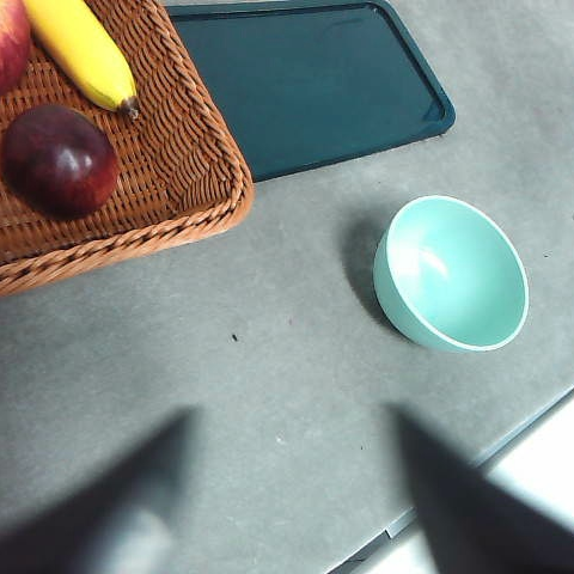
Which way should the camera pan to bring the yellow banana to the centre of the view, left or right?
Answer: left
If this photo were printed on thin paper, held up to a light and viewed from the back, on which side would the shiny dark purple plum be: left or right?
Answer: right
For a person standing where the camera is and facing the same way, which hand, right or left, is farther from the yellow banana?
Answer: right
